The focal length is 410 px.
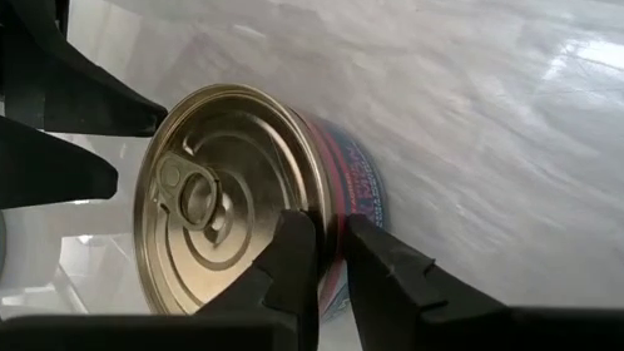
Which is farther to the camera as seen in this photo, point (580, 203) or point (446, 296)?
point (580, 203)

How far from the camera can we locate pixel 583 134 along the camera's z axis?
116 millimetres

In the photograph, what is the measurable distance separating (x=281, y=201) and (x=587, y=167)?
0.086 metres

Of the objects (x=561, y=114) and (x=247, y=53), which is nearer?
(x=561, y=114)

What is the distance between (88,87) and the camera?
0.169 m

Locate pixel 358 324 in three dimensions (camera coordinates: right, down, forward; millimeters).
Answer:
(10, 34, 93)

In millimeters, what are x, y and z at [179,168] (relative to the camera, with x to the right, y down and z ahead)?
(-46, -2, 138)

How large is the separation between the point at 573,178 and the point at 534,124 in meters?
0.019

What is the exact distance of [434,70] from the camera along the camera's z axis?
0.465 ft

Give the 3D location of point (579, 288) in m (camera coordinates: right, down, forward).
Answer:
(0.073, 0.031, 0.116)

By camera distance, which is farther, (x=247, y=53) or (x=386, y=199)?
(x=247, y=53)

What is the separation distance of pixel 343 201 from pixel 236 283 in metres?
0.053

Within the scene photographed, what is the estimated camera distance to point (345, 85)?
0.163m

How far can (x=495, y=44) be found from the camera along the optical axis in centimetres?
13.0

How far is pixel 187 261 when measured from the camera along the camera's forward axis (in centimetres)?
13.2

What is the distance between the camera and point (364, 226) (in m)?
0.097

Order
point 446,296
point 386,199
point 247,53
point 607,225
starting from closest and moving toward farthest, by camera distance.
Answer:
point 446,296 → point 607,225 → point 386,199 → point 247,53

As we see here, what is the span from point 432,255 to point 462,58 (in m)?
0.067

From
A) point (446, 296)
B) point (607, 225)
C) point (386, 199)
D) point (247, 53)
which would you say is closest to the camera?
point (446, 296)

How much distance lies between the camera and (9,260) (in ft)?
1.110

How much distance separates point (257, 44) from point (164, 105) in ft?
0.243

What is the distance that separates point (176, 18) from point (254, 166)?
156 millimetres

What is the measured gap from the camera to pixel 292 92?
0.583ft
